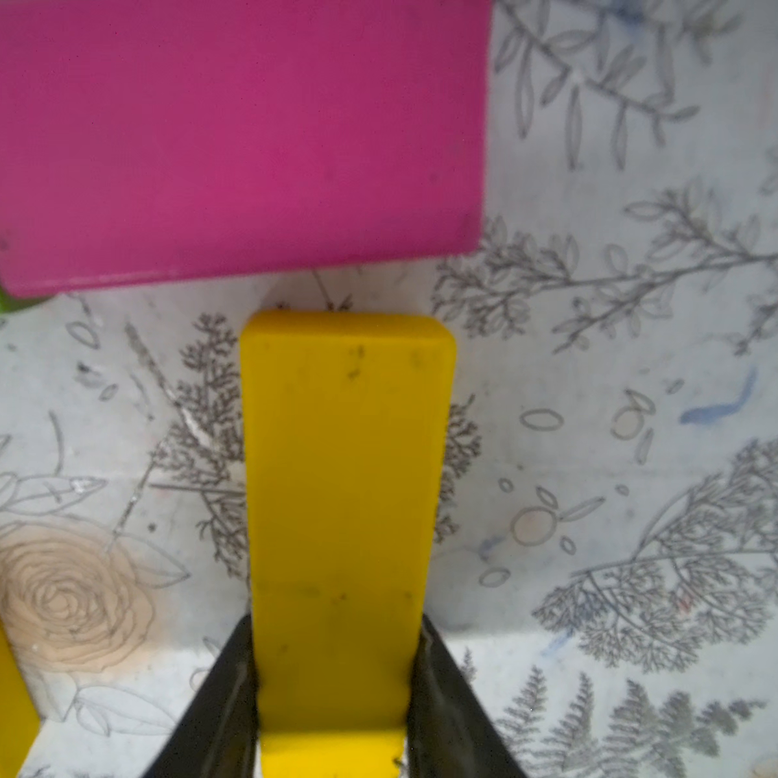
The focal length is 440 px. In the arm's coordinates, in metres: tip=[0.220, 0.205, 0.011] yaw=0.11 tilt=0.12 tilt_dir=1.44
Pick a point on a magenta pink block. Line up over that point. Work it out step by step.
Magenta pink block: pixel (214, 135)
Going straight down, the gripper lands at: (336, 637)
Gap right in the image ≈ -0.014 m
Gap up in the image ≈ 0.088 m
Image right, in the arm's axes = (cos(yaw), sin(yaw)) = (cos(0.11), sin(0.11)) = (0.994, 0.110)
Image up, in the arm's axes = (-sin(yaw), cos(yaw)) = (-0.110, 0.994)
Move = gap right × image right + gap up × image up = -0.014 × (0.994, 0.110) + 0.088 × (-0.110, 0.994) = (-0.024, 0.086) m
Target = tip + move = (0.220, 0.205) + (-0.024, 0.086) = (0.196, 0.291) m
Length of the move = √((-0.024)² + 0.086²) = 0.089 m
Lined up already (within 0.02 m)? 0.089 ≥ 0.02, so no
